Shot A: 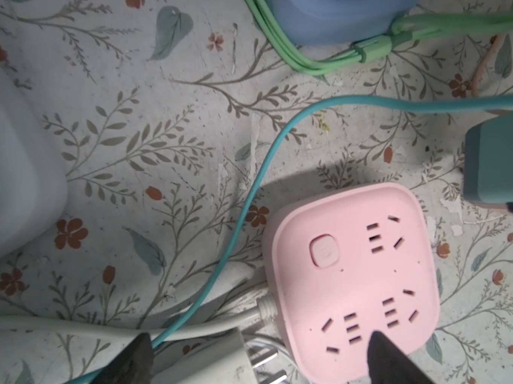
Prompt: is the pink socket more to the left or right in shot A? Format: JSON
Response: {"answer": "right"}

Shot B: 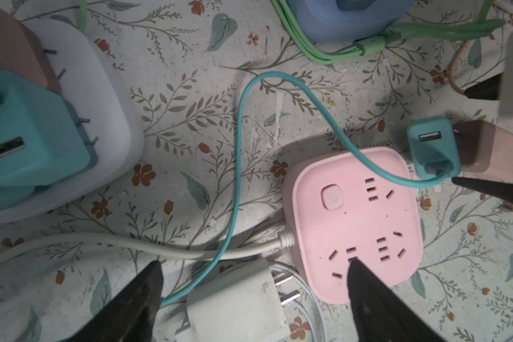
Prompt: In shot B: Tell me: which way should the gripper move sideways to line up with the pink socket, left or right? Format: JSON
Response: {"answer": "right"}

